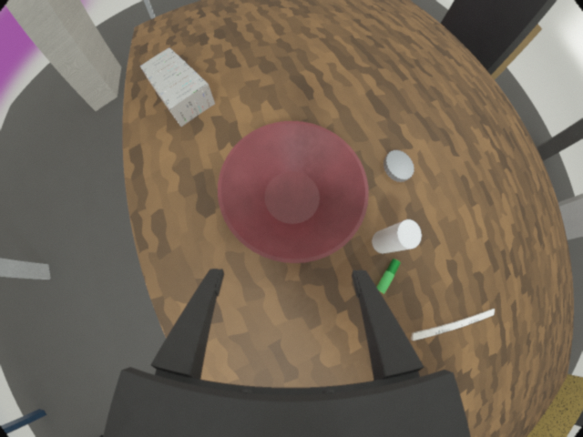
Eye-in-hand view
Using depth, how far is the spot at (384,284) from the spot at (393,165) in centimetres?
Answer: 17.9
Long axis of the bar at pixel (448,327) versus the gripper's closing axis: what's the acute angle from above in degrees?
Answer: 0
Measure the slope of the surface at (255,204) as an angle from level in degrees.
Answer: 43
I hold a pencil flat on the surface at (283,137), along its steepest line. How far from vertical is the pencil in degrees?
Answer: 44
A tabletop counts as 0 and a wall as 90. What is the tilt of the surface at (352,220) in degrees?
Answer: 49
